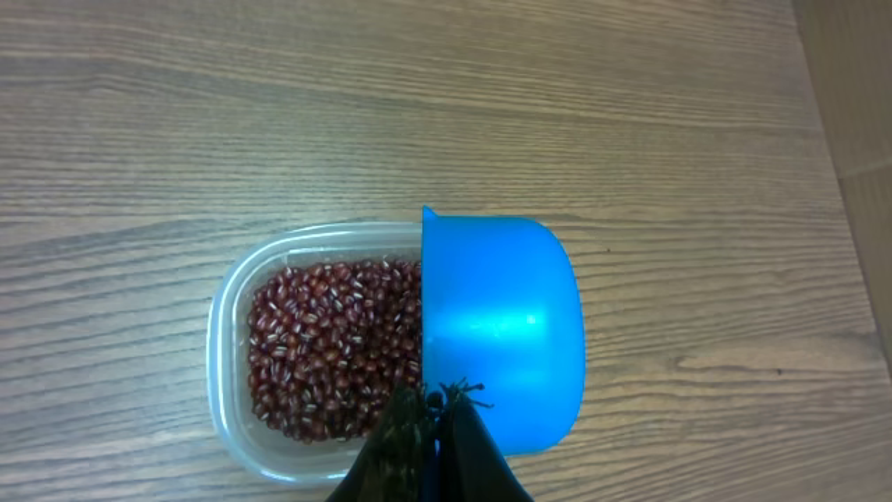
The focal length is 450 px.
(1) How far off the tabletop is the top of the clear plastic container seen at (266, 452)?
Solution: 73 millimeters
